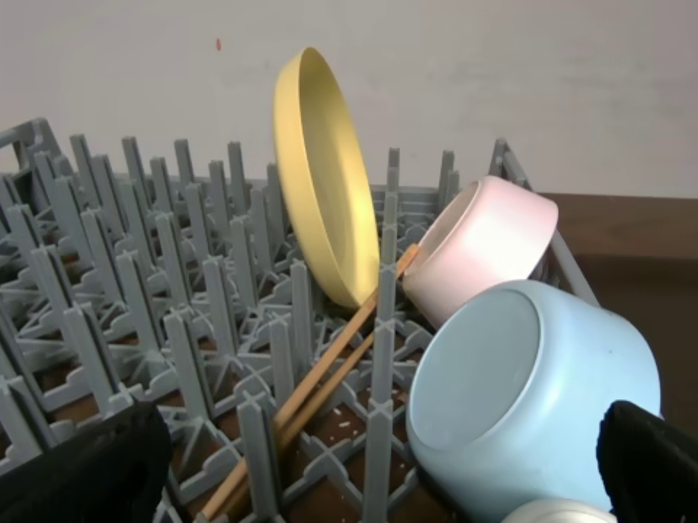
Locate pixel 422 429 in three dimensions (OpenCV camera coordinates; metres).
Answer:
(0.033, 0.076, 0.211)

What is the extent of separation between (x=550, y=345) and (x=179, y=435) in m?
0.213

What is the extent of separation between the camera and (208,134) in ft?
1.985

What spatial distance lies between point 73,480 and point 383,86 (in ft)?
1.794

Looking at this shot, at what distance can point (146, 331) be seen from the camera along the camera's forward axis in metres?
0.323

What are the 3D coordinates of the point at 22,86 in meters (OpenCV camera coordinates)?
(-0.395, -0.213, 0.594)

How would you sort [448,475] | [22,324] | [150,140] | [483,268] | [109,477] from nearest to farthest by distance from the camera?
[109,477], [448,475], [483,268], [22,324], [150,140]

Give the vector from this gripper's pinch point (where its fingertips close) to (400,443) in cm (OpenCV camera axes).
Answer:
(2.5, 7.1, 17.4)

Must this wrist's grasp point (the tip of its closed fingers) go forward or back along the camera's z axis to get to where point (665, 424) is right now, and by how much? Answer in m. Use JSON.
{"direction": "back", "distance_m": 0.019}

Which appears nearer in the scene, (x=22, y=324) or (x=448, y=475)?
(x=448, y=475)

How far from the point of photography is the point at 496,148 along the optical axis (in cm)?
45.8

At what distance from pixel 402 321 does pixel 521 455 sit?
18.4 cm

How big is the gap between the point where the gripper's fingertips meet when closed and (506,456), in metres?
0.099

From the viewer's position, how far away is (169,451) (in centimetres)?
10.0

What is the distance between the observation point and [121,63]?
570 mm

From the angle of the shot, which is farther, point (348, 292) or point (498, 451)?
point (348, 292)

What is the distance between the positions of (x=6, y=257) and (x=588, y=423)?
0.479 m

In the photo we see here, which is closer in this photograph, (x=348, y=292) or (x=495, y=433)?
(x=495, y=433)

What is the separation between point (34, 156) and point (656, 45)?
0.674m

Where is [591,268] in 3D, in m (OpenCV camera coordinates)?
(0.234, 0.006, 0.441)

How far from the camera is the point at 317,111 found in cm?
37.5

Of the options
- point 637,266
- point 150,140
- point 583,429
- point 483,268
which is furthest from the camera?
point 150,140

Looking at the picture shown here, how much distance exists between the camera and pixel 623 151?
0.569 metres

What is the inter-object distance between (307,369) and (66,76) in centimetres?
50.5

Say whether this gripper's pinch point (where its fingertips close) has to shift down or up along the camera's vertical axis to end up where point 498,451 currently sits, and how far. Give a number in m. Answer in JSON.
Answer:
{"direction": "down", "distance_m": 0.036}

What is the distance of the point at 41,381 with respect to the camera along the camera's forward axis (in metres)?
0.323

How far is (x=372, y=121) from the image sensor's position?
578 mm
